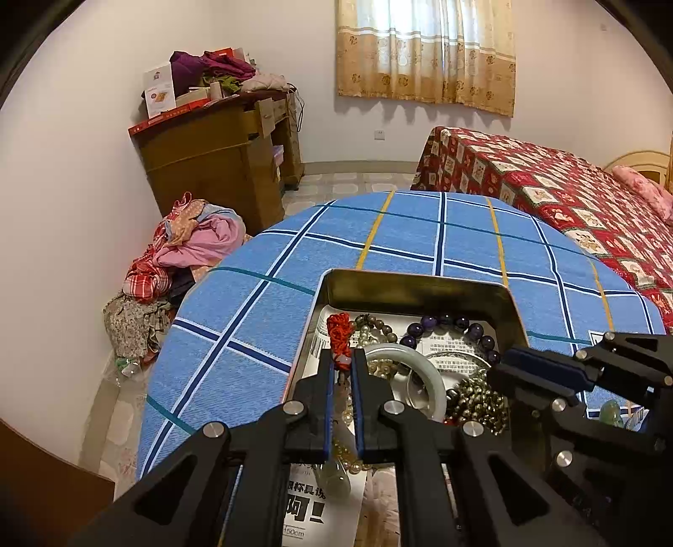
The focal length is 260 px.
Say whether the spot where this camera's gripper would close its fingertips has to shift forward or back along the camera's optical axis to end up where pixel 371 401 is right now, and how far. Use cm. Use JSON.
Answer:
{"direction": "back", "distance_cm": 4.7}

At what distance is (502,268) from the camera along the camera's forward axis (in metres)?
0.247

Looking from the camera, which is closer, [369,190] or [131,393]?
[131,393]

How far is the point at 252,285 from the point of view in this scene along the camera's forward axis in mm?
239

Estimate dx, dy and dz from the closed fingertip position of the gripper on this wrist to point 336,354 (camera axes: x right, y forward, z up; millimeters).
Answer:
(-1, -15, 5)

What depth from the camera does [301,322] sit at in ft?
0.678

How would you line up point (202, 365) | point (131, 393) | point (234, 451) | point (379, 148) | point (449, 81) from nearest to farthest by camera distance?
point (234, 451) < point (202, 365) < point (131, 393) < point (449, 81) < point (379, 148)

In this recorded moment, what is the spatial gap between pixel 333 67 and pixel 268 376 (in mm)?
2150

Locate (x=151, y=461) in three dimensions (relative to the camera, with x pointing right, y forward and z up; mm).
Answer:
(-133, 115, -120)

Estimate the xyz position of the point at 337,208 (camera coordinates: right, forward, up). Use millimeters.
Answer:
(-3, 337, 109)

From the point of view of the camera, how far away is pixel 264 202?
1150 millimetres

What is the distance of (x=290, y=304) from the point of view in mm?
221

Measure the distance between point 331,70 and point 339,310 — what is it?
2086mm

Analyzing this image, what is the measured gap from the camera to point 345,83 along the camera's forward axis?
4.864 feet

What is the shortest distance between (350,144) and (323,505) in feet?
7.382

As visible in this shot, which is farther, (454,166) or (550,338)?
(454,166)

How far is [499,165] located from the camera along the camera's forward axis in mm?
590

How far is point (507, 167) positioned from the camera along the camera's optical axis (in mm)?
571

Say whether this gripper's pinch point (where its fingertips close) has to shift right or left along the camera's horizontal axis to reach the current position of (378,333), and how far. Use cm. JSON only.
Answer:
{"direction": "right", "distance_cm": 3.0}

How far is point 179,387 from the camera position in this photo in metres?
0.160

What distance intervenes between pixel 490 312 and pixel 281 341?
0.173 m

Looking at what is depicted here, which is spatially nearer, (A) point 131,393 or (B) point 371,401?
(B) point 371,401

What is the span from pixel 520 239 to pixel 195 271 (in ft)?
3.387

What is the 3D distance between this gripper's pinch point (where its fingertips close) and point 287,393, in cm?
3.6

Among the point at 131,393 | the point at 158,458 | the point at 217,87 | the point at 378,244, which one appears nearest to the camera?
the point at 158,458

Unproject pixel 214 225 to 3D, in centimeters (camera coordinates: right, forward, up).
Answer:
(-52.6, 97.7, 27.2)

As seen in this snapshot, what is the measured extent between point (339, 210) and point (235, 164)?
850 mm
